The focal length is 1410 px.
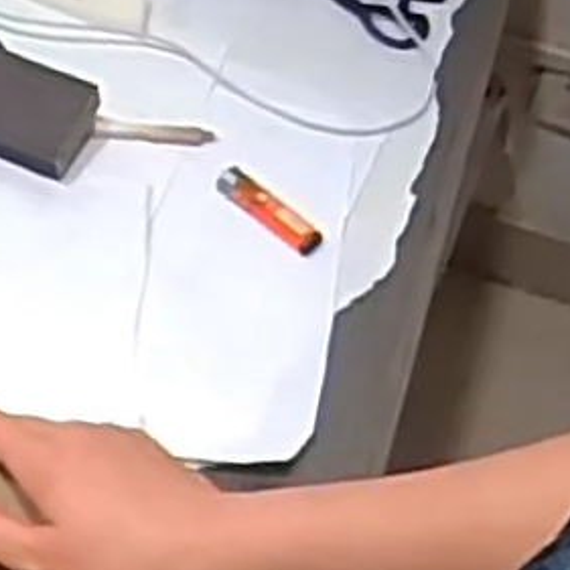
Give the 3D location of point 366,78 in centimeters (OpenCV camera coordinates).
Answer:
(6.3, -16.1, 109.7)

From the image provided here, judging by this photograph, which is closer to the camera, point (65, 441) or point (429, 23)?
point (65, 441)

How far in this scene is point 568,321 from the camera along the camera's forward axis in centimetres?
198.9

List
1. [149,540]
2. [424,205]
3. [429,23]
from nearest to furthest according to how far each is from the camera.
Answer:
[149,540] < [424,205] < [429,23]

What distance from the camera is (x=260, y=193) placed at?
100.6 cm

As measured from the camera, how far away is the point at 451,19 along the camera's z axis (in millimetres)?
1156

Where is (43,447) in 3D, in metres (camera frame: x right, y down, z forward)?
(-0.109, 0.073, 0.640)

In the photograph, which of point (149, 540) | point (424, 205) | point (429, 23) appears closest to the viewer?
point (149, 540)

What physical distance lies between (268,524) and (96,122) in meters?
0.491

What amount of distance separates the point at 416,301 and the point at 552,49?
28.95 inches

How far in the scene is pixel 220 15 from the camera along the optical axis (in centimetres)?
111.8

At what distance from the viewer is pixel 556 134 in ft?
5.679

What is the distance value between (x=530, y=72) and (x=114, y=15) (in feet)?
2.283

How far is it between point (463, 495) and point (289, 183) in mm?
477

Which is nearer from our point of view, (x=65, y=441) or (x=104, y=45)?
(x=65, y=441)

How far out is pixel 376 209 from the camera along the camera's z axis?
1.017 metres

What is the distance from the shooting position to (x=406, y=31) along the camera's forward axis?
1141mm

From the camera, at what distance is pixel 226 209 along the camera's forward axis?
1.006 m

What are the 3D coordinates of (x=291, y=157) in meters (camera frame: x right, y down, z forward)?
(0.004, -0.093, 1.032)

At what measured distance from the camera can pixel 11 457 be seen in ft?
2.118

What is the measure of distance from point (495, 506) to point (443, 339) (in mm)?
1387

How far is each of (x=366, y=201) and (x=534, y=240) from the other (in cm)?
88.7
